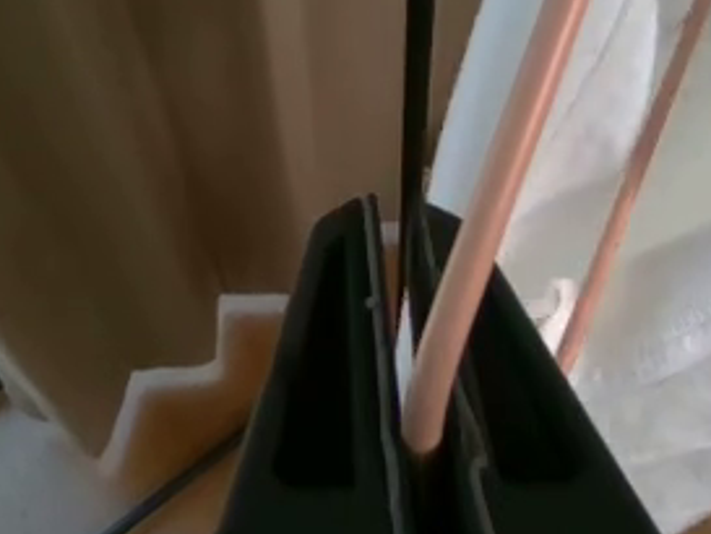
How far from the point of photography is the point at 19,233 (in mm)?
864

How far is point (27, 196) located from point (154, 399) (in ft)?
1.535

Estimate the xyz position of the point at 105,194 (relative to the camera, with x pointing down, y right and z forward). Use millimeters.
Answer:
(-78, -266, 892)

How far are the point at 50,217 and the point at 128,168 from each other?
0.108 metres

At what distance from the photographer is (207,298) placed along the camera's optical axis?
1171mm

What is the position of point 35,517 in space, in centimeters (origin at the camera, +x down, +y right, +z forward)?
(34.2, -44.0, 114.4)

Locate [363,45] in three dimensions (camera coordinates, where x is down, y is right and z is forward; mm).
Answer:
(-266, 7, 1023)

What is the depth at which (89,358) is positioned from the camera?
3.520 ft

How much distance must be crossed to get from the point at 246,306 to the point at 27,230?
0.466 meters

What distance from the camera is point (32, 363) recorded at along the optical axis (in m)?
0.948

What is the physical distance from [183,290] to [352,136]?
304mm

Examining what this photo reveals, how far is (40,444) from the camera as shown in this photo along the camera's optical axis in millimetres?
1207

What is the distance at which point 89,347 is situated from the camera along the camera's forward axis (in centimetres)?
106.6

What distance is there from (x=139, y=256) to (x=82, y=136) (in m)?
0.205

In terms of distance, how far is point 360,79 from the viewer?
1068 millimetres

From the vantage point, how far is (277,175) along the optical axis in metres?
1.039

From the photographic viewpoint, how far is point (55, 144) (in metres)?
0.819

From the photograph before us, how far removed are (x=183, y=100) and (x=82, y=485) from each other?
1.886ft
